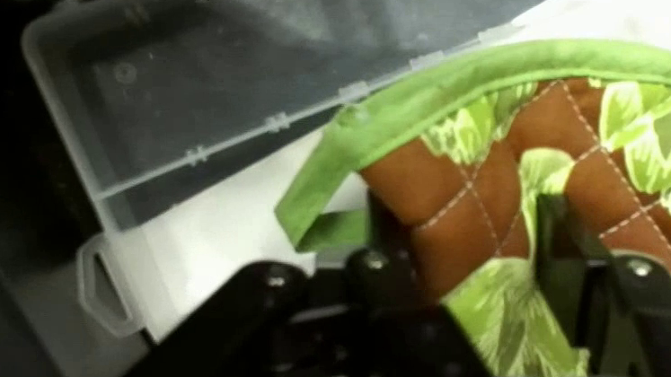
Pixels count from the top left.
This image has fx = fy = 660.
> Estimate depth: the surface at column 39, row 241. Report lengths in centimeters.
14.3 centimeters.
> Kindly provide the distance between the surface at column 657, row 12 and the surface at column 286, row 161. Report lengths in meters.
0.126 meters.
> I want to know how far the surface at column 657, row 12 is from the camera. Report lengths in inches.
8.0 inches.
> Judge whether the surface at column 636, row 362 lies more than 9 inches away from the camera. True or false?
False.
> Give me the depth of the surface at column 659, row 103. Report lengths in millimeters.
159 millimeters.
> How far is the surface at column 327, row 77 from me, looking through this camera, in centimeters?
18.7 centimeters.
